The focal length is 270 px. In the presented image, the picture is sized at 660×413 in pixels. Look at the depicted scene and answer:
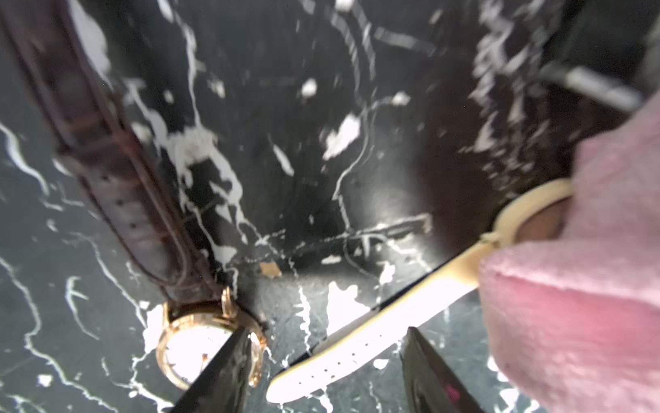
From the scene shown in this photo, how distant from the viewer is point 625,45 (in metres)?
0.08

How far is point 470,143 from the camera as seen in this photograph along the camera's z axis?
8.7cm

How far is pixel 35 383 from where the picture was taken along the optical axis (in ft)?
0.38

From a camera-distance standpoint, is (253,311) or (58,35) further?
(253,311)

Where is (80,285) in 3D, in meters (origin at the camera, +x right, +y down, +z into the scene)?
(-0.089, 0.026, 0.100)

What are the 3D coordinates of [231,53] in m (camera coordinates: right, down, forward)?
(-0.028, -0.040, 0.074)

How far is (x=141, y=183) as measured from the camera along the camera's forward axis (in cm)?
8.4

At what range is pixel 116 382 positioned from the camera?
0.386ft

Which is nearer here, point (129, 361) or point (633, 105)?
point (633, 105)

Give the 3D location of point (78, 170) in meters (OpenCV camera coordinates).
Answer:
(-0.075, -0.010, 0.081)

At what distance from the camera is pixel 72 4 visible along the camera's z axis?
6.7 centimetres

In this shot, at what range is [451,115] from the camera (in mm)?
84

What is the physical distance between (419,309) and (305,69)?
0.09 metres

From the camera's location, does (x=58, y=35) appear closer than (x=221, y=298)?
Yes

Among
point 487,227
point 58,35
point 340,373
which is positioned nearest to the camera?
point 58,35

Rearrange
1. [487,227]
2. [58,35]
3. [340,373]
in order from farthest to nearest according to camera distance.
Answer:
[340,373] > [487,227] > [58,35]

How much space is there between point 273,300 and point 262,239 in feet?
0.08

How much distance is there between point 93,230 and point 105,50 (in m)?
0.05

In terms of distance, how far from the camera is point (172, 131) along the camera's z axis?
81 millimetres

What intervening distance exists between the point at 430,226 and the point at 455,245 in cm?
1.3

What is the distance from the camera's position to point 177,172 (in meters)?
0.09

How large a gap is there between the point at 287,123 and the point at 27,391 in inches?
5.89
